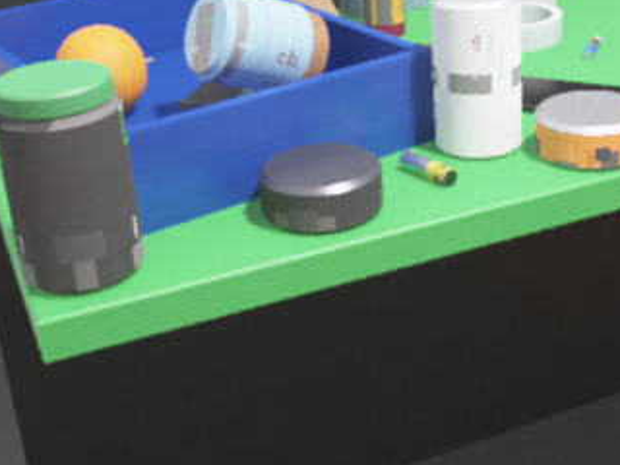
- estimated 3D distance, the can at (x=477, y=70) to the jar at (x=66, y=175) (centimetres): 30.8
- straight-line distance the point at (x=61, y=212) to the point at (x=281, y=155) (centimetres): 17.5
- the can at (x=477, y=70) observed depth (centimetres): 81.2
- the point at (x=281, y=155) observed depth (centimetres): 79.7
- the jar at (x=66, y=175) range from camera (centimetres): 67.4
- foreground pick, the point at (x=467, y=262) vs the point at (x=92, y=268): point at (x=92, y=268)
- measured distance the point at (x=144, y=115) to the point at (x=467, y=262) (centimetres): 84.7
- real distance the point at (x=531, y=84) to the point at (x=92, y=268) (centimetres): 44.2
